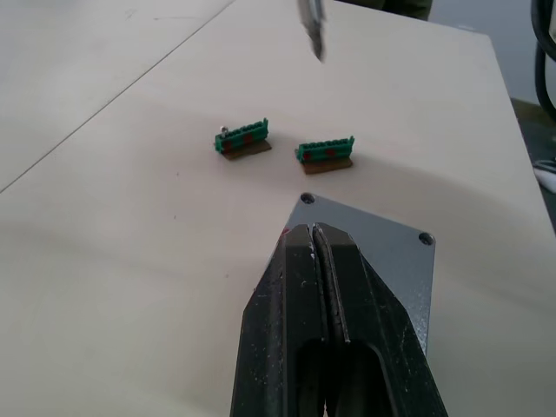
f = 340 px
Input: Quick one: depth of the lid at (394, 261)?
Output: 0.144 m
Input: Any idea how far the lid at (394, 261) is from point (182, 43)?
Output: 0.344 m
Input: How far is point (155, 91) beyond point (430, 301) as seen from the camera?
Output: 0.176 m
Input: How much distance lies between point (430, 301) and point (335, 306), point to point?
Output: 0.087 m
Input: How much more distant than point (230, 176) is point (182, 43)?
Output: 0.124 m
